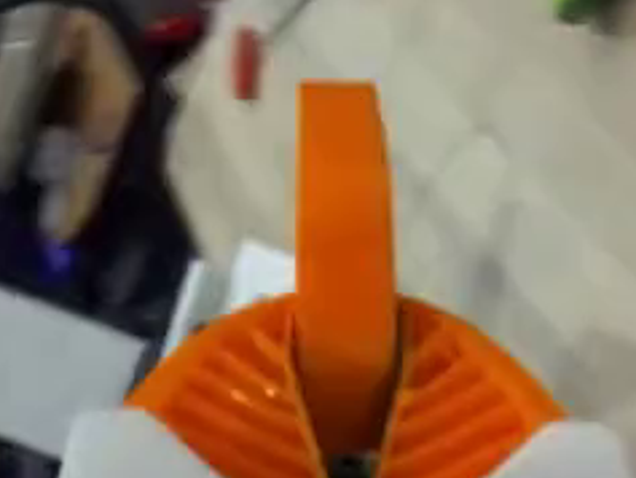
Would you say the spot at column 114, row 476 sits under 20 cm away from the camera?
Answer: Yes
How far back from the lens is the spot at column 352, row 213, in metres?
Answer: 0.18 m
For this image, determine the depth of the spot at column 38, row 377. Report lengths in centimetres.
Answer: 40 cm
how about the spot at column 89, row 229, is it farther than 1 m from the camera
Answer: Yes
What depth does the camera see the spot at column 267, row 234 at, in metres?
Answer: 0.77 m
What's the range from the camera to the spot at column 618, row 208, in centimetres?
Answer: 46 cm
